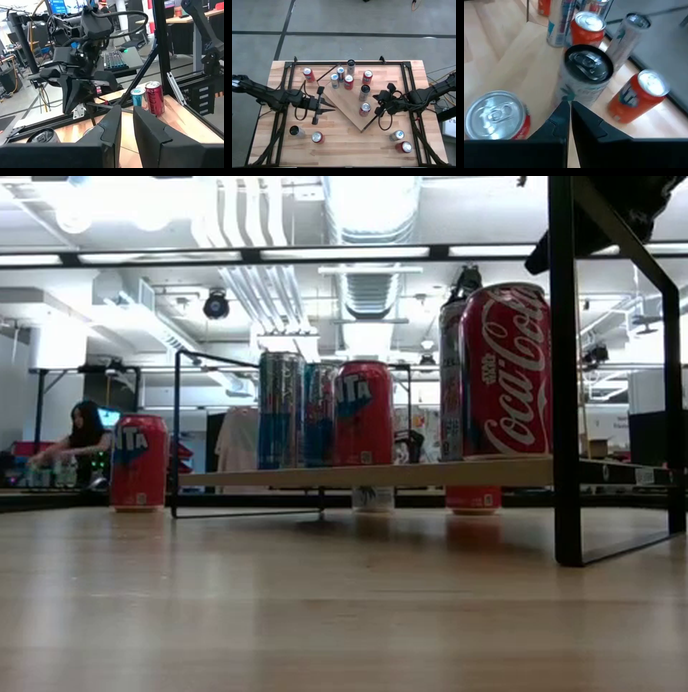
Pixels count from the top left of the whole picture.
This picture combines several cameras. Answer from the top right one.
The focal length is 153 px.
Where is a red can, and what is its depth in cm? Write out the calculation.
Location: (496, 116)
Opposite edges: (465, 115), (528, 115)
Size in the image = 528 - 465 = 63 px
Actual size ≈ 5.9 cm
Distance from the camera = focal length * actual size / size in the image = 153 * 5.9 / 63 = 14.3 cm
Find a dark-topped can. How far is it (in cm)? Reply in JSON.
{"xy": [585, 70], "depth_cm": 15.1}
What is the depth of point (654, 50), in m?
1.93
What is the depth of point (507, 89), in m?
0.30
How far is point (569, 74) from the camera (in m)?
0.15
